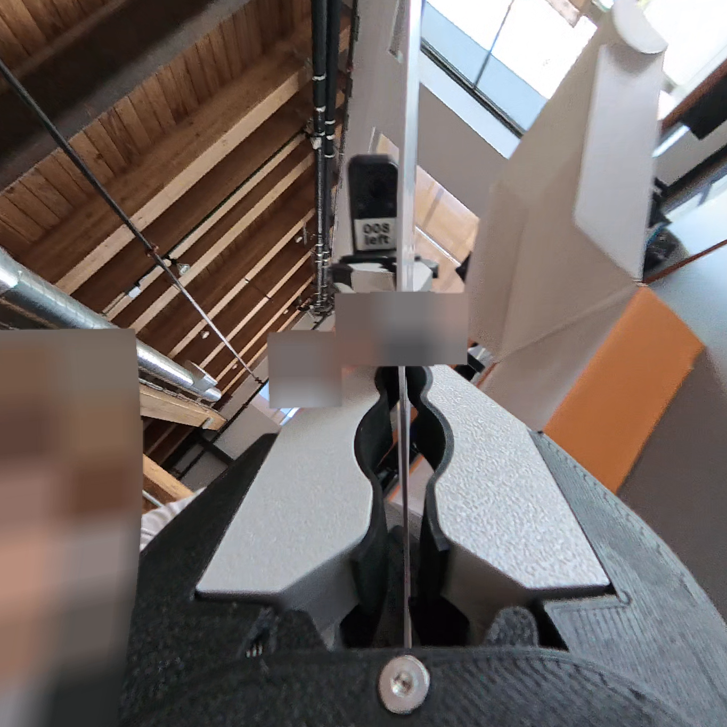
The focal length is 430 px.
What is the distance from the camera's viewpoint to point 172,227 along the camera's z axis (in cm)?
434.2

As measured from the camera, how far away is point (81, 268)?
11.609 feet

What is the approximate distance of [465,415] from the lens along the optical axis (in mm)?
98

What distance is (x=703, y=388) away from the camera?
0.329 meters

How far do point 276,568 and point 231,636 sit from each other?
0.011 meters

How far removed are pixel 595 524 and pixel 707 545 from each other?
24.6 cm

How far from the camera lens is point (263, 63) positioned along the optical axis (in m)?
4.003

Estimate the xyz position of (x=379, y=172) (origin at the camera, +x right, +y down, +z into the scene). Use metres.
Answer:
(0.017, -0.159, 0.372)

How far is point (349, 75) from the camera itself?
4.391 meters

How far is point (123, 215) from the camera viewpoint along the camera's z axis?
10.192 ft

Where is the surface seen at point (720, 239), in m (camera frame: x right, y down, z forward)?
(0.449, -0.153, 0.497)

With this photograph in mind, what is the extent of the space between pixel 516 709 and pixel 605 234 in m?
0.430

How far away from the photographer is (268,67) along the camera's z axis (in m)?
3.997

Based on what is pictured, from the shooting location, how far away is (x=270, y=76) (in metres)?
3.980

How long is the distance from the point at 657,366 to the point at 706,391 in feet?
0.140

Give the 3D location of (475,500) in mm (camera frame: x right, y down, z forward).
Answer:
(21, 26, 75)
